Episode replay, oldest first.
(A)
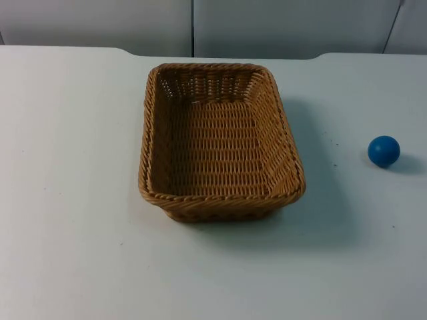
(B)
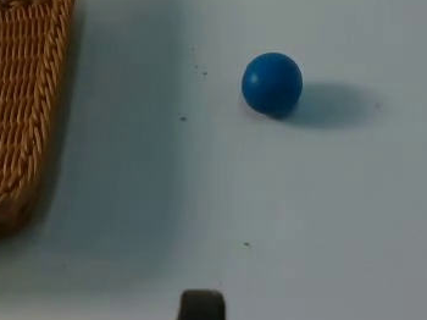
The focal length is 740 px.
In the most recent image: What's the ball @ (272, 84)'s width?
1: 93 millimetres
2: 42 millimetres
2

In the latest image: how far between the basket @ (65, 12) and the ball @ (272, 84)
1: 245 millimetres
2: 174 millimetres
2

